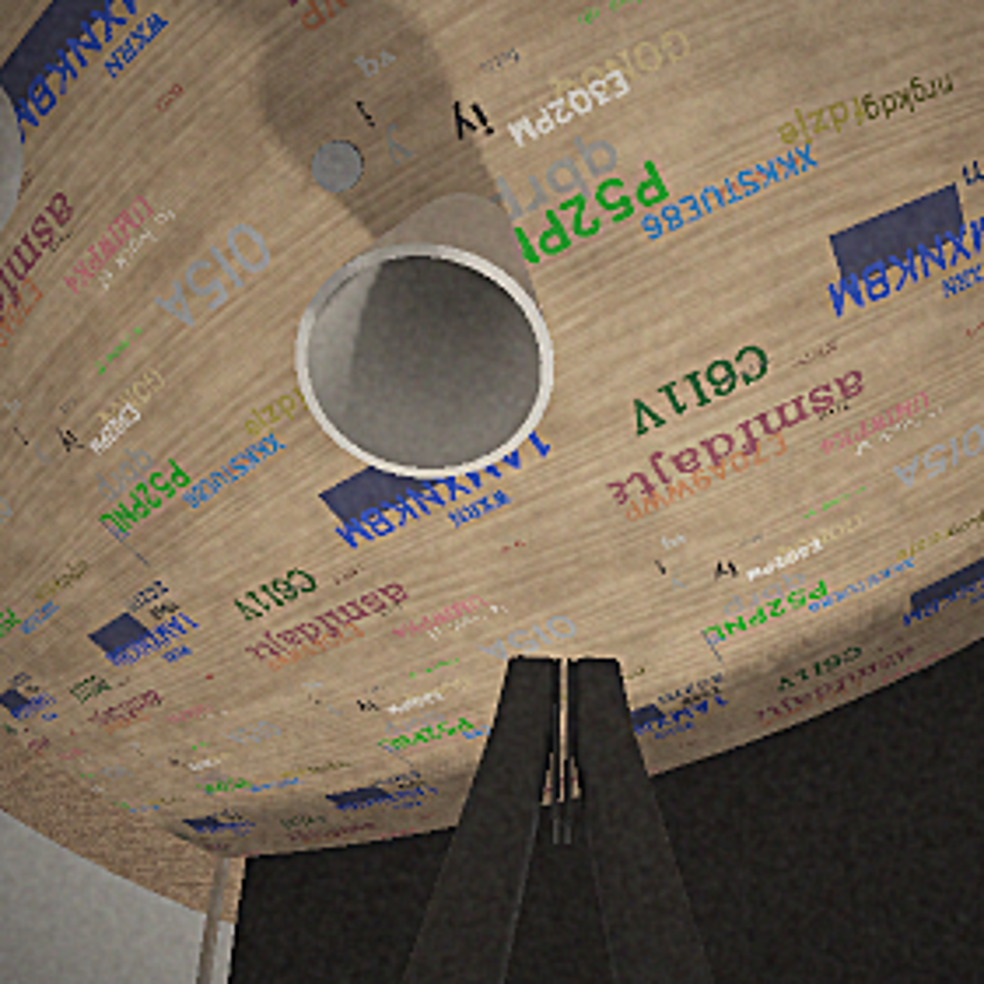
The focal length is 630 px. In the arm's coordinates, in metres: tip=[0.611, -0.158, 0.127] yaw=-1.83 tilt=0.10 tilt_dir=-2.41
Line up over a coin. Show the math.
Coin: at (337, 166)
Going straight down, the gripper lands at: (540, 340)
Gap right in the image ≈ -0.079 m
Gap up in the image ≈ 0.079 m
Image right, in the arm's axes = (cos(yaw), sin(yaw)) = (cos(-1.83), sin(-1.83)) = (-0.256, -0.967)
Image up, in the arm's axes = (-sin(yaw), cos(yaw)) = (0.967, -0.256)
Move = gap right × image right + gap up × image up = -0.079 × (-0.256, -0.967) + 0.079 × (0.967, -0.256) = (0.097, 0.056) m
New position = tip + move = (0.611, -0.158) + (0.097, 0.056) = (0.708, -0.102) m
Length of the move = √(0.097² + 0.056²) = 0.112 m
Lined up before the move (within 0.02 m)? 0.112 ≥ 0.02, so no
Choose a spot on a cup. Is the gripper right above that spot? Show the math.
Cup: at (428, 344)
Going straight down, the gripper lands at: (540, 340)
Gap right in the image ≈ -0.041 m
Gap up in the image ≈ 0.020 m
Image right, in the arm's axes = (cos(yaw), sin(yaw)) = (cos(-1.83), sin(-1.83)) = (-0.256, -0.967)
Image up, in the arm's axes = (-sin(yaw), cos(yaw)) = (0.967, -0.256)
Move = gap right × image right + gap up × image up = -0.041 × (-0.256, -0.967) + 0.020 × (0.967, -0.256) = (0.030, 0.035) m
New position = tip + move = (0.611, -0.158) + (0.030, 0.035) = (0.641, -0.123) m
Length of the move = √(0.030² + 0.035²) = 0.046 m
Lined up (within 0.02 m)? 0.046 ≥ 0.02, so no
